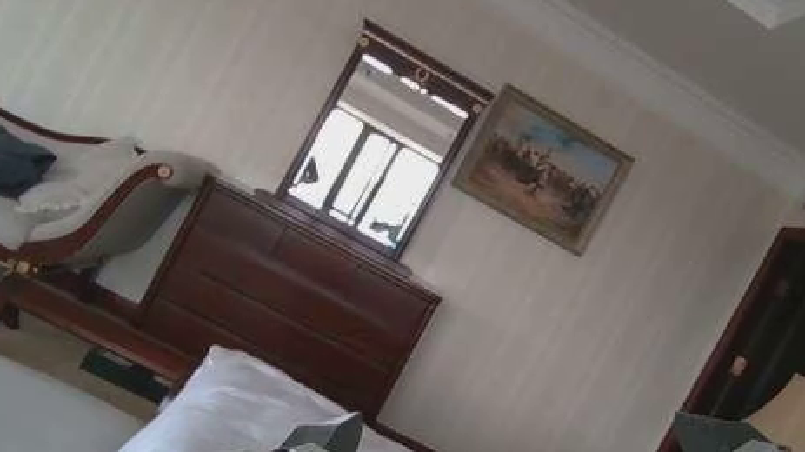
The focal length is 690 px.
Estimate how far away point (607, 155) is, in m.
3.692
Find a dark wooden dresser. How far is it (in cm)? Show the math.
Position in the image: (258, 279)
Edges: (173, 247), (405, 363)
Apparent span = sqrt((405 - 173)^2 + (363 - 247)^2) = 259 px
Real span ≈ 113.1 cm
Depth = focal length * real span / apparent span = 690 * 113.1 / 259 = 301.3 cm
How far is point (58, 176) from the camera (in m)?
2.915
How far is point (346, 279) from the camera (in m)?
3.073
